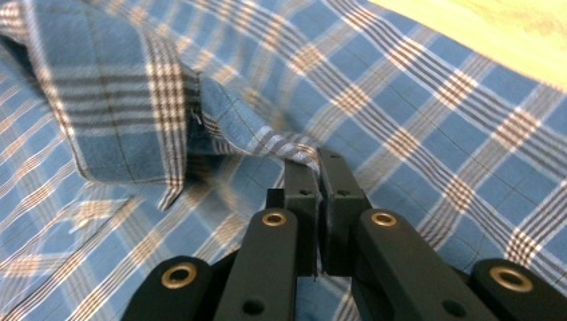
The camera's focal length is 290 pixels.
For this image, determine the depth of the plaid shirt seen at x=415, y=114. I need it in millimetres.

164 mm

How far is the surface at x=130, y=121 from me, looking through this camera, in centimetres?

12.4 cm

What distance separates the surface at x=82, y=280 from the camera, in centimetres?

17.1 cm

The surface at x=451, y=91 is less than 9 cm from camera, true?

nope

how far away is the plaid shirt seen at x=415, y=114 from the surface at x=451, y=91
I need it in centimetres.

2.4 cm

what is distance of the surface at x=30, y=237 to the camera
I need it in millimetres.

197 mm

